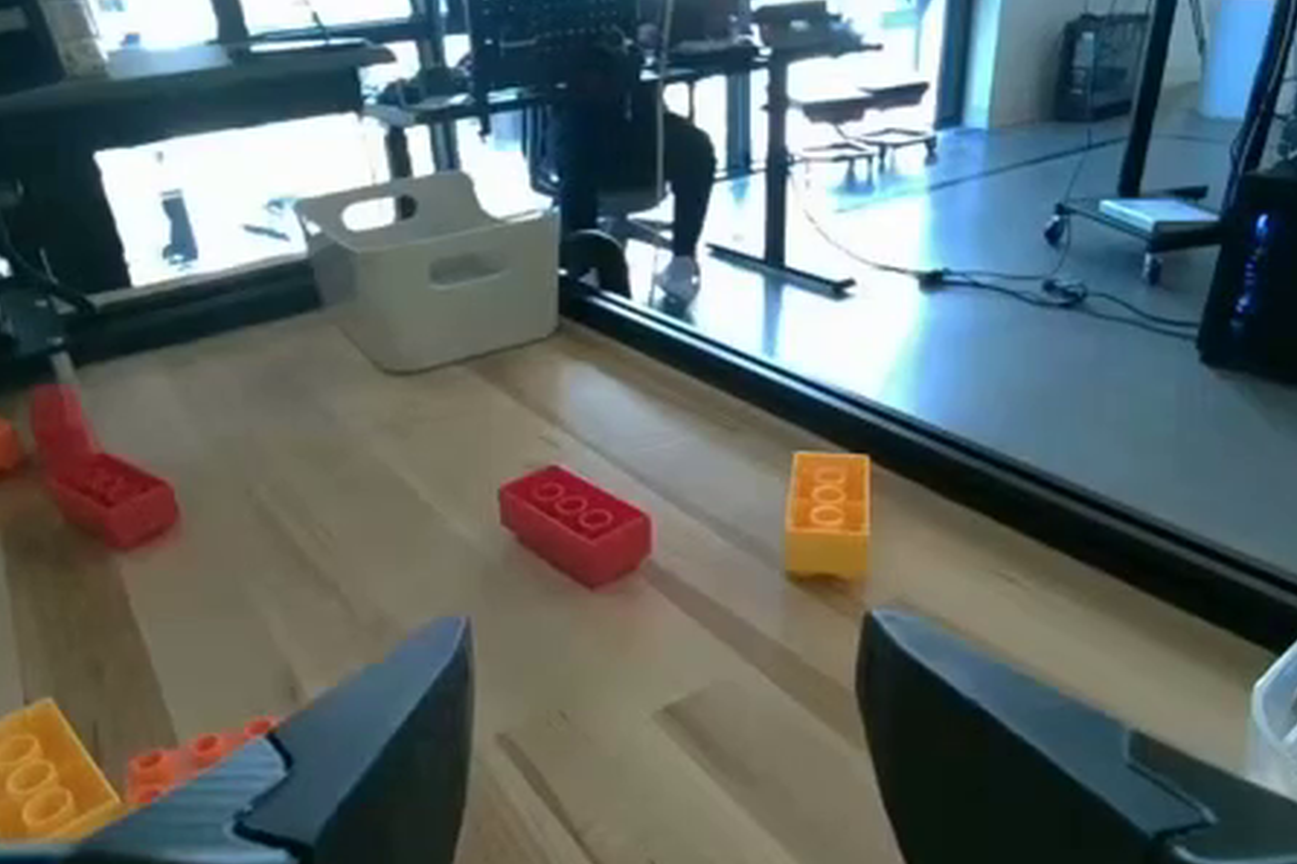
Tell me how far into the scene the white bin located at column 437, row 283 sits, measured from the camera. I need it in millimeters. ~575 mm
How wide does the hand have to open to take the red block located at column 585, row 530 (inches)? ~1.5 in
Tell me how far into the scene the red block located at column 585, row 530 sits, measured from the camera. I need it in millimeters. ~376 mm
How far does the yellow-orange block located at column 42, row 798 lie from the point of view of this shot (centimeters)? ~26.9 cm
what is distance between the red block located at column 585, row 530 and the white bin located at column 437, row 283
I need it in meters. ~0.261 m
